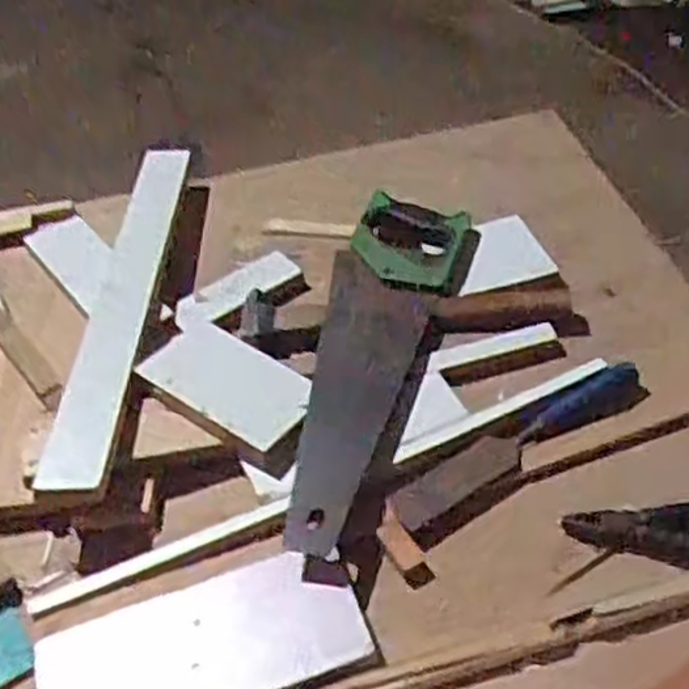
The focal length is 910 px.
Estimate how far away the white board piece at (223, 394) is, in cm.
77.2
